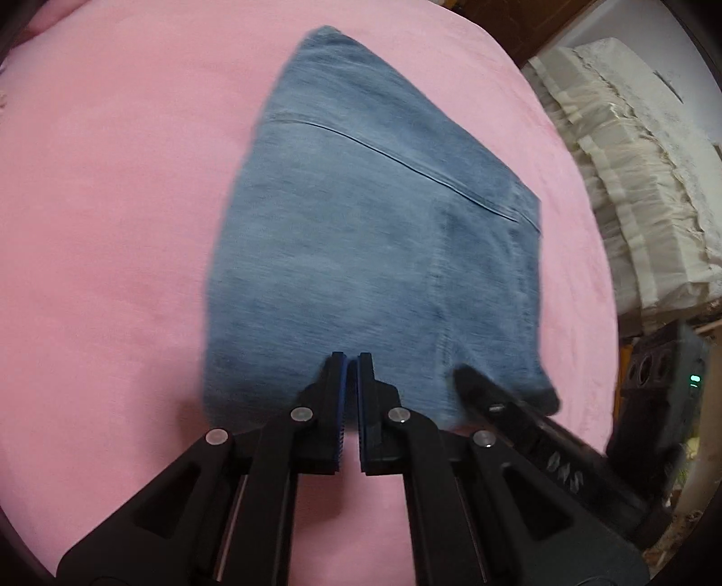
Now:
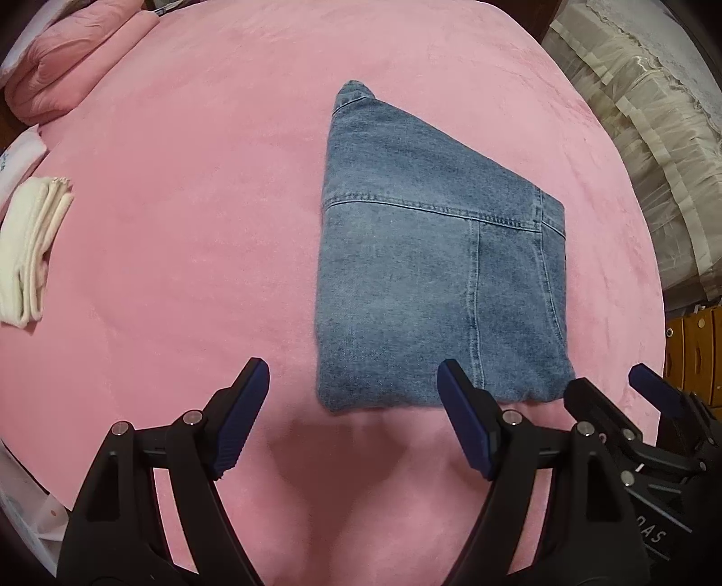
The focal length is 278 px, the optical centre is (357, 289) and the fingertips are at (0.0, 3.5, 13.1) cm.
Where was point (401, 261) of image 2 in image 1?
[350, 206]
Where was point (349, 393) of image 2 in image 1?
[247, 405]
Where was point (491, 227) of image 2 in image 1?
[464, 200]
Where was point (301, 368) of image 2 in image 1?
[179, 354]
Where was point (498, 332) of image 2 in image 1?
[467, 334]
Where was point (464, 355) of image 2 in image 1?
[430, 357]
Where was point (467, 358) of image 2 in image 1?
[432, 362]
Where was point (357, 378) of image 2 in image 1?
[261, 379]
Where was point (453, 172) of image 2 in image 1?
[425, 131]
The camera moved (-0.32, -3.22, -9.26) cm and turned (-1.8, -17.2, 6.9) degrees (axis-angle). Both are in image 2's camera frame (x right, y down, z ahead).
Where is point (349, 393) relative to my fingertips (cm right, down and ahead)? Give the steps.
In image 1: (247, 405)
Lens distortion: too large to triangulate
Estimated depth ≈ 24.6 cm
Right of the camera ≈ -0.7 cm
Down from the camera ≈ 9.7 cm
From the fingertips = (right, down, depth) − fingertips = (-0.7, 9.7, 24.6) − (0.0, 3.5, 13.1) = (-0.7, 6.2, 11.5) cm
Between the fingers? no
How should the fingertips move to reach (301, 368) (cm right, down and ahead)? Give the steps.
In image 1: (179, 354)
Lens distortion: too large to triangulate
Estimated depth ≈ 26.0 cm
Right of the camera ≈ -5.5 cm
Down from the camera ≈ 7.8 cm
From the fingertips = (right, down, depth) − fingertips = (-5.5, 7.8, 26.0) − (0.0, 3.5, 13.1) = (-5.5, 4.3, 12.9) cm
Between the fingers? no
